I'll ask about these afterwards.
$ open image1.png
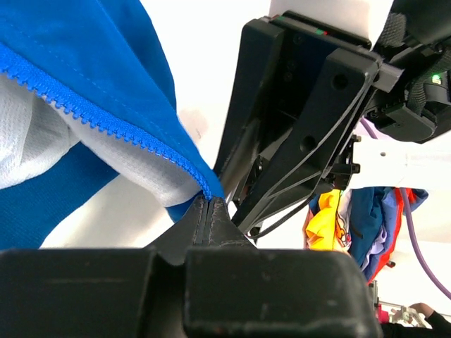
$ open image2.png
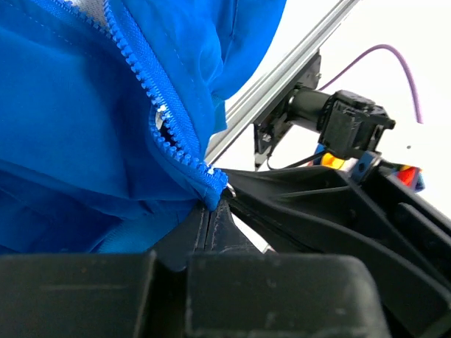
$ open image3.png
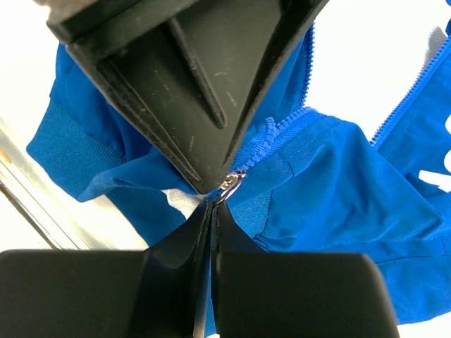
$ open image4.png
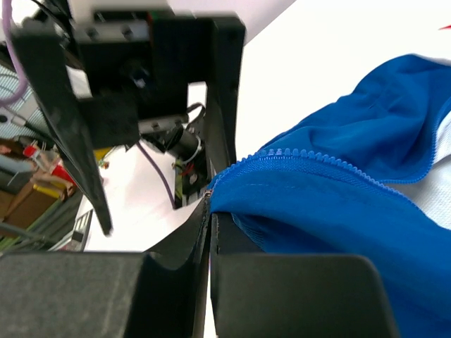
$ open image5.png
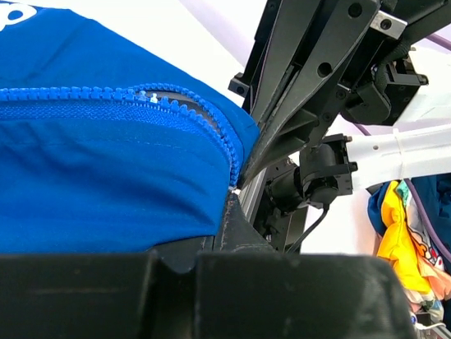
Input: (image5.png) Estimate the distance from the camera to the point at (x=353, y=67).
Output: The camera is 20.5 cm from the point at (x=353, y=67).
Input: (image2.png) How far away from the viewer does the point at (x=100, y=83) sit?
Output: Somewhere near 14.9 cm.
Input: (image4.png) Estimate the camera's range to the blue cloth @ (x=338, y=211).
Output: The blue cloth @ (x=338, y=211) sits about 11.7 cm away.
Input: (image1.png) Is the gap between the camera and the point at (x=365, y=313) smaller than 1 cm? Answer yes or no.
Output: no
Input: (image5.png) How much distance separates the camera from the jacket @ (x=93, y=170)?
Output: Around 9.0 cm.
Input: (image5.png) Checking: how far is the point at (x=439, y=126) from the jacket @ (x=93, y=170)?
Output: Approximately 43.9 cm.
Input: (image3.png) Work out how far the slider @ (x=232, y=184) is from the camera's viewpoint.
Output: The camera is 14.2 cm from the slider @ (x=232, y=184).
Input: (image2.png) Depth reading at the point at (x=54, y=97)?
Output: It's 13.6 cm away.
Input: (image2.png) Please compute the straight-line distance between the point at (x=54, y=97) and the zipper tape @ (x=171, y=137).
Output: Straight line: 6.2 cm.
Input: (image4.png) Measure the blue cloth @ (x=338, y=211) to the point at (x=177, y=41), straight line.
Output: Somewhere around 14.7 cm.
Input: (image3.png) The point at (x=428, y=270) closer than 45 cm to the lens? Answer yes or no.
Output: yes
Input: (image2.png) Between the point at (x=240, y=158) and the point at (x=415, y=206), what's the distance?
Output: The distance is about 29.3 cm.
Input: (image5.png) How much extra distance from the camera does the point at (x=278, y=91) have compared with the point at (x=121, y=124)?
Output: Close to 8.1 cm.
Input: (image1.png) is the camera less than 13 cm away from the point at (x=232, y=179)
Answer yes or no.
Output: no
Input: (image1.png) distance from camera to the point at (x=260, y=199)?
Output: 15.8 cm, roughly.
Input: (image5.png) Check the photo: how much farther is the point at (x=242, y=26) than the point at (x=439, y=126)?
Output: Roughly 25.3 cm.
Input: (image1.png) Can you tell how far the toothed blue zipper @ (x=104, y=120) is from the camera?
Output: Roughly 11.6 cm.
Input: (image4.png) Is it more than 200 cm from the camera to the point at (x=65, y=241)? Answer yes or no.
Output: no
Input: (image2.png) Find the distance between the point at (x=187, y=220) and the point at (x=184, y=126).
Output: I get 4.3 cm.
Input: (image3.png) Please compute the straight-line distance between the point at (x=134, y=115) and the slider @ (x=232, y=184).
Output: Just about 7.2 cm.
